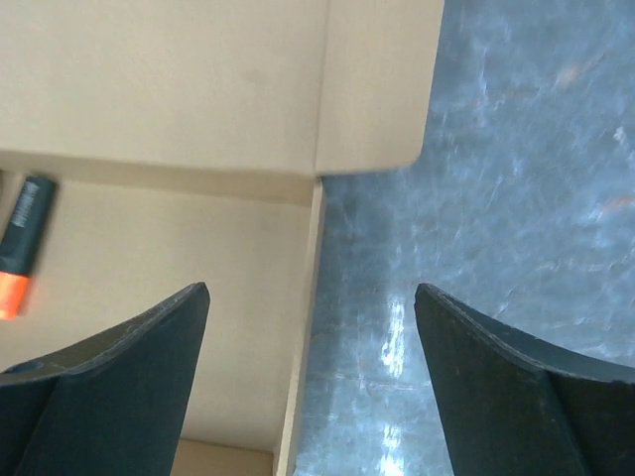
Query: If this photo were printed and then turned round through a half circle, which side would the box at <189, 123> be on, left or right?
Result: right
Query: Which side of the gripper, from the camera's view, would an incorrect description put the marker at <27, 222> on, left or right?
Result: right
